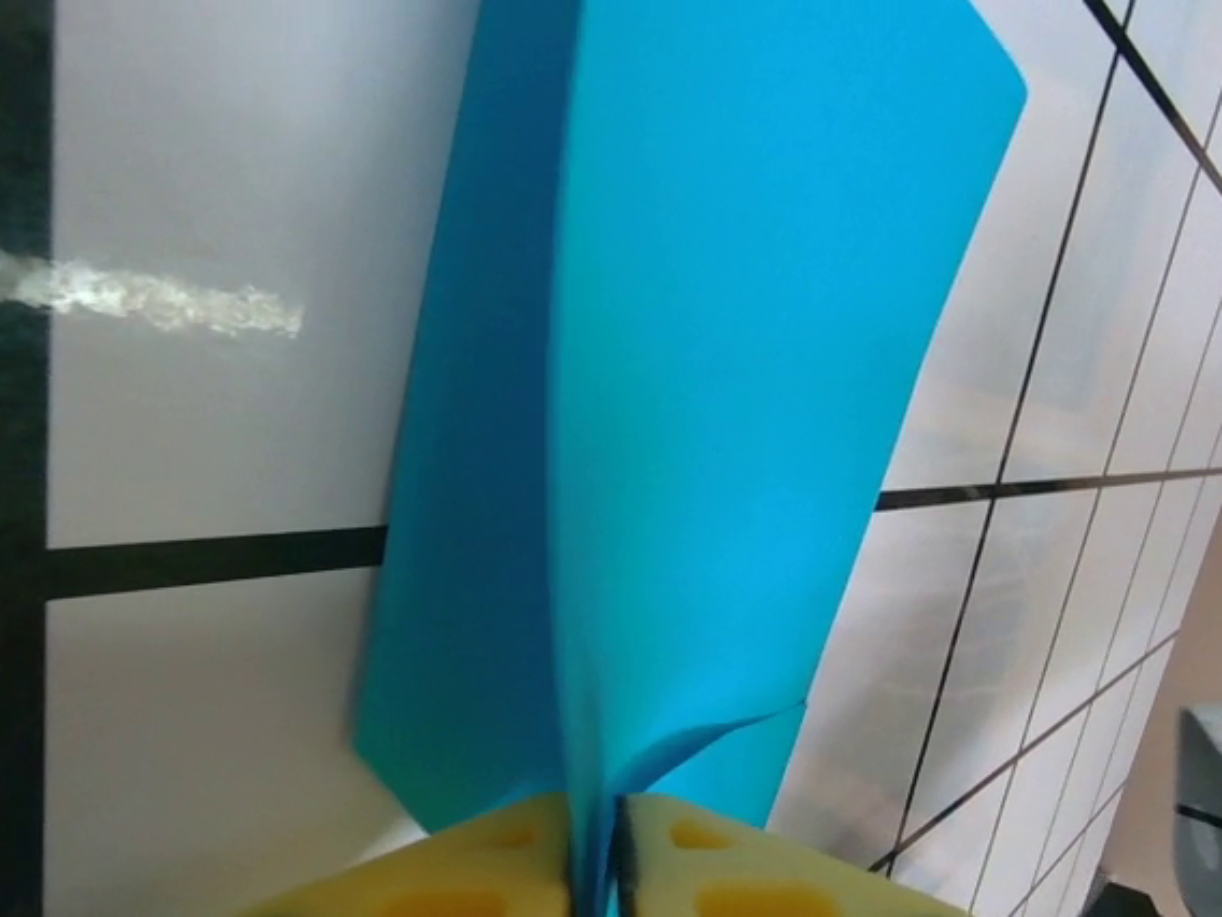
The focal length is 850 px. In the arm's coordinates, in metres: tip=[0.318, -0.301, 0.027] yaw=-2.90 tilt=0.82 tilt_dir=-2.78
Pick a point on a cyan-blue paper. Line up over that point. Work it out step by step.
Cyan-blue paper: pixel (713, 203)
Spot straight below the gripper: (525, 779)
Gap right in the picture ≈ 0.031 m
Gap up in the picture ≈ 0.064 m
Picture right, in the arm's axes = (cos(yaw), sin(yaw)) = (cos(-2.90), sin(-2.90)) = (-0.971, -0.239)
Picture up, in the arm's axes = (-sin(yaw), cos(yaw)) = (0.239, -0.971)
Move = gap right × picture right + gap up × picture up = 0.031 × (-0.971, -0.239) + 0.064 × (0.239, -0.971) = (-0.015, -0.070) m
Target = tip + move = (0.318, -0.301) + (-0.015, -0.070) = (0.303, -0.371) m
Distance to move = √((-0.015)² + (-0.070)²) = 0.072 m
Lined up before moving (within 0.02 m)? 0.072 ≥ 0.02, so no
